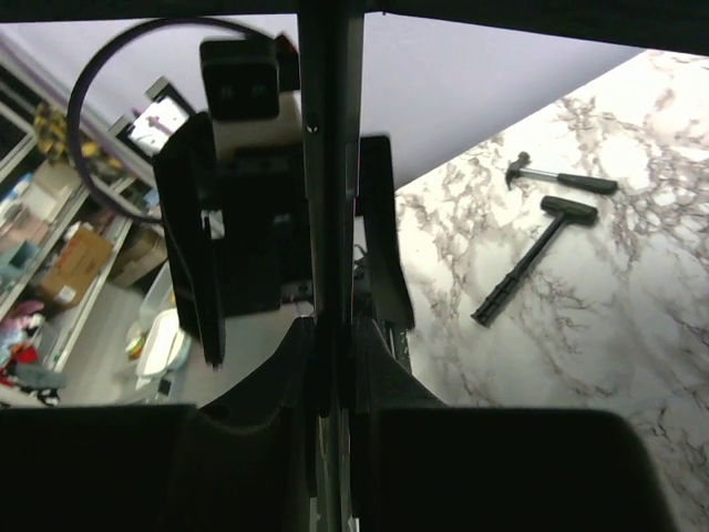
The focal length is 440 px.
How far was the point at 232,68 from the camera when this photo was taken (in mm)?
234

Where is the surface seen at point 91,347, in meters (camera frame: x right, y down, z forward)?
(-1.327, 0.394, 2.148)

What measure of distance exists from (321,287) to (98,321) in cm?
256.7

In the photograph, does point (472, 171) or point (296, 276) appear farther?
point (472, 171)

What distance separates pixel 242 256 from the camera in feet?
0.858

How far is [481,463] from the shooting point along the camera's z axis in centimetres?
3.8

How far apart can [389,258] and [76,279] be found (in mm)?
2228

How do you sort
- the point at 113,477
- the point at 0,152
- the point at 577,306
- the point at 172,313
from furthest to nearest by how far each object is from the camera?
the point at 0,152 > the point at 172,313 > the point at 577,306 > the point at 113,477

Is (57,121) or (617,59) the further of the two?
(57,121)

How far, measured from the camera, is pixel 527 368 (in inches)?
19.25

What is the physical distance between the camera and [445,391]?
531 mm

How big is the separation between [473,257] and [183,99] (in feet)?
1.428

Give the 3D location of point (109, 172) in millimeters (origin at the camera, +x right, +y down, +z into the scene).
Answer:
(-1233, -476, 2139)

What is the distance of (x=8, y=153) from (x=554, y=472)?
8.742 feet

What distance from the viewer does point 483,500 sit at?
3.7 cm

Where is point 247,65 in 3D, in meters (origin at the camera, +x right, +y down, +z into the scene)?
(-0.060, -0.110, 0.235)

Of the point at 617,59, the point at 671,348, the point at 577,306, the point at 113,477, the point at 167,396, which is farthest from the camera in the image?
the point at 167,396

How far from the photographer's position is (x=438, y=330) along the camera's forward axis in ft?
1.938

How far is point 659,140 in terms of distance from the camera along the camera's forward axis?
56.4cm

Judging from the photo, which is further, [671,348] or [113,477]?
[671,348]

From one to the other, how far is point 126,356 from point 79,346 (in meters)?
0.238

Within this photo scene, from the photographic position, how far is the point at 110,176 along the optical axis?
7.074ft

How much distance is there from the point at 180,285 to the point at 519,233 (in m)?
0.495
